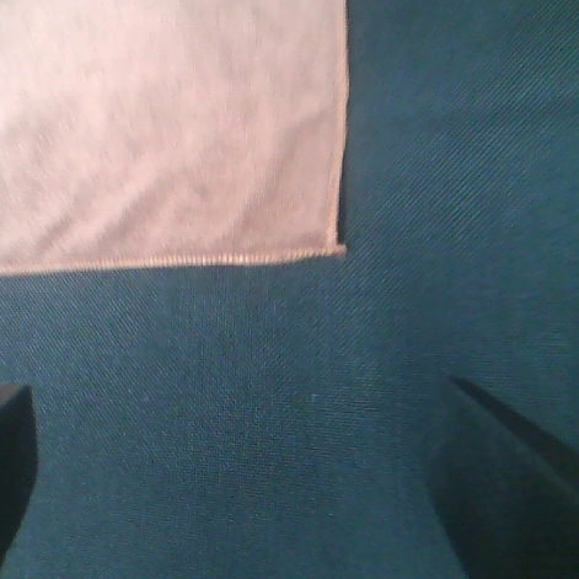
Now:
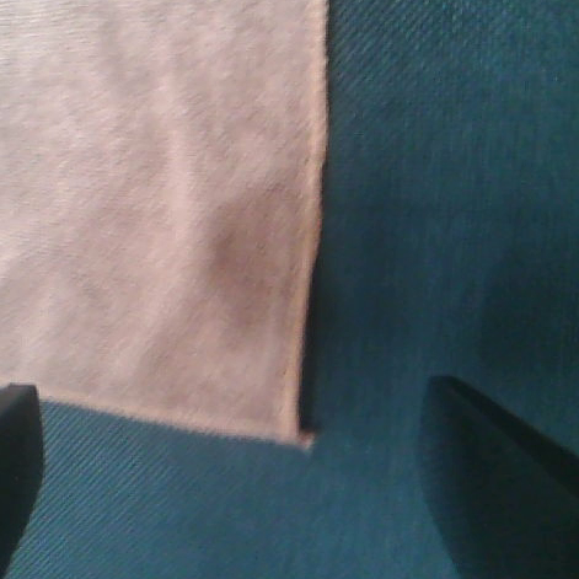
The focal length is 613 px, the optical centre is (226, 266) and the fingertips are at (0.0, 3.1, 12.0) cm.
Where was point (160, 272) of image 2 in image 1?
[249, 172]
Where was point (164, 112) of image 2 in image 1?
[256, 88]
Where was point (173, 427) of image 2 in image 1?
[255, 263]
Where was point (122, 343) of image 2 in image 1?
[222, 218]
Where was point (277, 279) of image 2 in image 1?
[322, 163]
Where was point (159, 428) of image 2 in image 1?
[245, 267]
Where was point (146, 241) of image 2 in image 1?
[241, 157]
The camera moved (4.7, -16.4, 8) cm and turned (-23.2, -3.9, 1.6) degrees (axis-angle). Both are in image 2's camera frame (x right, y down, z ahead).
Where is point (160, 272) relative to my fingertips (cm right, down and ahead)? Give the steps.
In image 1: (249, 172)
Lens distortion: small
With the camera's turn undone = (249, 172) rotated by (23.2, 3.9, -1.6) degrees = (292, -119)
Disparity in y = -119 − 272 = -391 px
Pixels from centre = -119 − 266 = -385 px
Depth = (focal length × move down − pixels from centre × move ahead) ÷ disparity = (613 × (-16.4) − (-385) × 8) ÷ (-391) = (-10053.2 − (-3080)) ÷ (-391) = -6973.2 ÷ (-391) = 17.8 cm
Right of the camera = (x − centre x) × depth ÷ focal length = (160 − 226) × 17.8 ÷ 613 = -1.9 cm
Down from the camera = (y − centre y) × depth ÷ focal length = (272 − 266) × 17.8 ÷ 613 = 0.2 cm
Offset = (right, down, depth) − fingertips = (-1.9, 0.2, 17.8) − (0.0, 3.1, 12.0) = (-1.9, -2.9, 5.8) cm
Is that point where the fingertips would close? no
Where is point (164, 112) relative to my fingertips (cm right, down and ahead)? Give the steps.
In image 1: (256, 88)
Lens distortion: small
With the camera's turn undone = (256, 88) rotated by (23.2, 3.9, -1.6) degrees = (301, -242)
Disparity in y = -242 − 112 = -354 px
Pixels from centre = -242 − 266 = -508 px
Depth = (focal length × move down − pixels from centre × move ahead) ÷ disparity = (613 × (-16.4) − (-508) × 8) ÷ (-354) = (-10053.2 − (-4064)) ÷ (-354) = -5989.2 ÷ (-354) = 16.9 cm
Right of the camera = (x − centre x) × depth ÷ focal length = (164 − 226) × 16.9 ÷ 613 = -1.7 cm
Down from the camera = (y − centre y) × depth ÷ focal length = (112 − 266) × 16.9 ÷ 613 = -4.2 cm
Offset = (right, down, depth) − fingertips = (-1.7, -4.2, 16.9) − (0.0, 3.1, 12.0) = (-1.7, -7.3, 4.9) cm
Is that point where the fingertips would close? no
